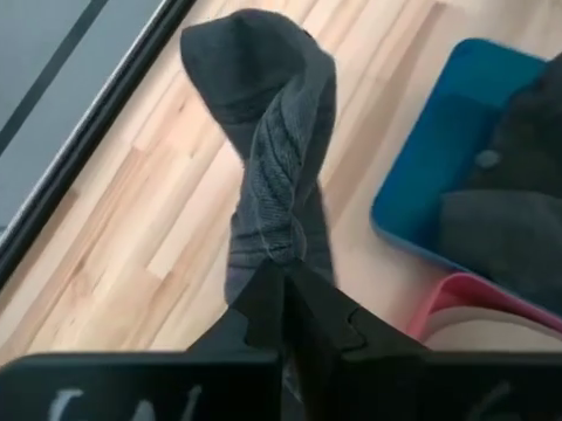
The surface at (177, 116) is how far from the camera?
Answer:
41.6 cm
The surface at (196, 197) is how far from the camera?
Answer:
39.3 cm
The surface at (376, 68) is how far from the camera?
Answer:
40.8 cm
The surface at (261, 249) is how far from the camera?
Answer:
11.5 cm
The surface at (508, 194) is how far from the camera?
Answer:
27.4 cm
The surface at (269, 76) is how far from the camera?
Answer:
13.2 cm
